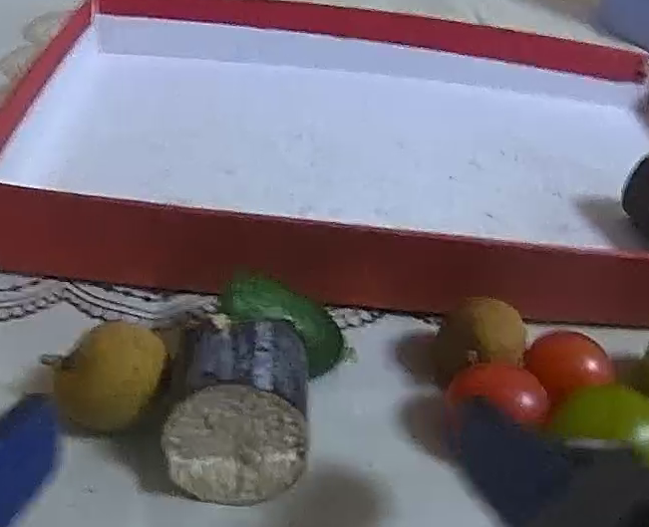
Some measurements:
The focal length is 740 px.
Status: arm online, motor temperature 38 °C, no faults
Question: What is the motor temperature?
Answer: 38 °C

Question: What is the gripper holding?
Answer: Nothing, as far as I can see

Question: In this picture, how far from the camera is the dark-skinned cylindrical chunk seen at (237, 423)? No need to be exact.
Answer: about 16 cm

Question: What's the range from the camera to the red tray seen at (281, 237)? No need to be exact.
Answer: about 21 cm

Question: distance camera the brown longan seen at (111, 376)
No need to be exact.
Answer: about 17 cm

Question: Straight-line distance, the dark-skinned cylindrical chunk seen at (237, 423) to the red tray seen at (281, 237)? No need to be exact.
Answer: about 7 cm

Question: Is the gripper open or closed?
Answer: Open

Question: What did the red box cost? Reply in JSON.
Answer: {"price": null, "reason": "can't tell from the photo"}

